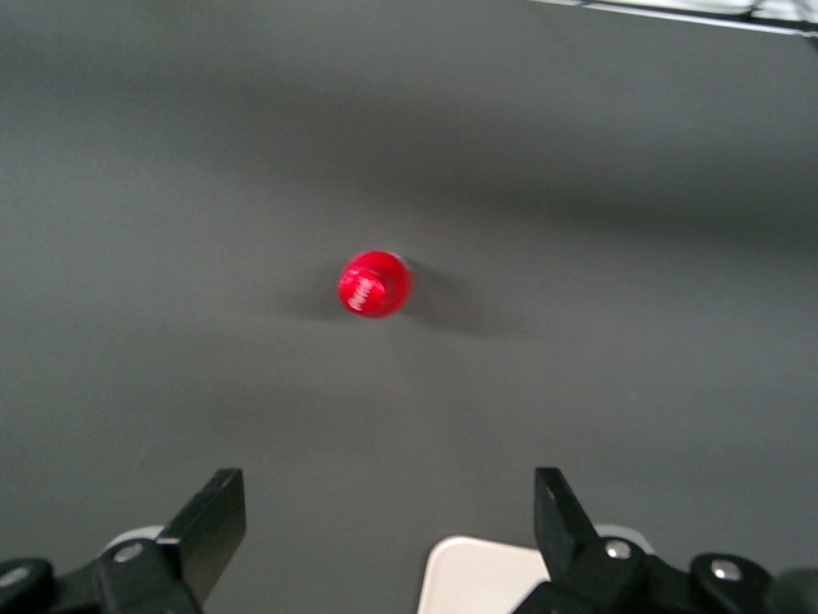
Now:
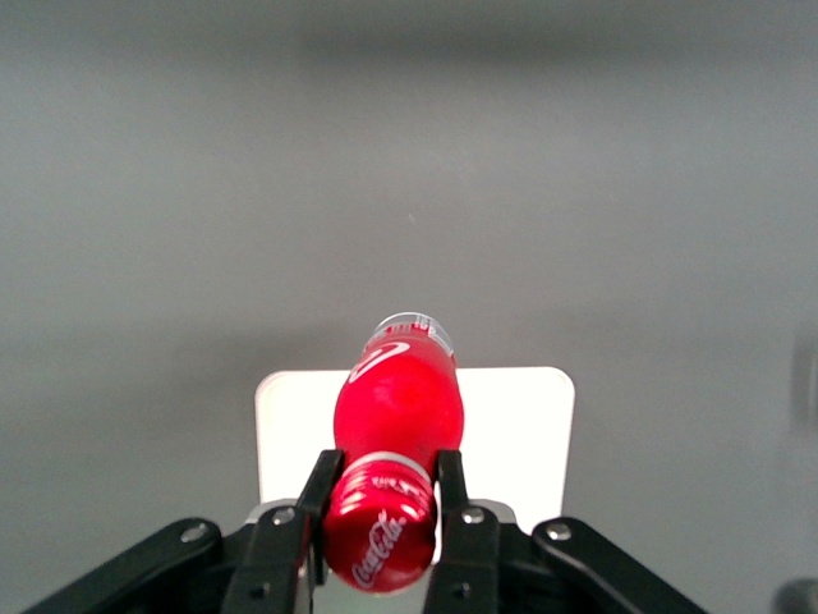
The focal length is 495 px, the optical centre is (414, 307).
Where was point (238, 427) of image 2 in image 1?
[399, 576]
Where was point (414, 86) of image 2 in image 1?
[656, 253]
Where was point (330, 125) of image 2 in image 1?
[562, 281]
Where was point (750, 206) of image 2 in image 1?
out of view
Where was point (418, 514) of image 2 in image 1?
moved
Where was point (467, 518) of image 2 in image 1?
on the gripper
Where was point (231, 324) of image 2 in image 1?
[419, 464]
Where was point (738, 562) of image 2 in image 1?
out of view
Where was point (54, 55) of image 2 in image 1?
[319, 184]
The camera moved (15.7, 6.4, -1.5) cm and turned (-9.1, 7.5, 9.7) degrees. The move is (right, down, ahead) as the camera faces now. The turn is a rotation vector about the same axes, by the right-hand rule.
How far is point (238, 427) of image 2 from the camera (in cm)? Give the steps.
Same point in image 1: (399, 576)
Lens distortion: small
With the camera's turn undone = (399, 576) rotated by (9.1, -7.5, -9.7) degrees = (374, 487)
Shift in x = 374 - 238 = 136 px
Pixels from centre = 374 - 414 = -40 px
Depth = (focal length * move right - pixels from centre * move ahead) / shift = (495 * 15.7 - (-40) * (-1.5)) / 136 = (7771.5 - 60) / 136 = 7711.5 / 136 = 56.7 cm
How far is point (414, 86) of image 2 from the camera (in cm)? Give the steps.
Same point in image 1: (656, 253)
Lens distortion: small
With the camera's turn undone = (656, 253) rotated by (9.1, -7.5, -9.7) degrees = (569, 142)
Shift in x = 569 - 414 = 155 px
Pixels from centre = 569 - 414 = 155 px
Depth = (focal length * move right - pixels from centre * move ahead) / shift = (495 * 15.7 - 155 * (-1.5)) / 155 = (7771.5 - (-232.5)) / 155 = 8004 / 155 = 51.6 cm
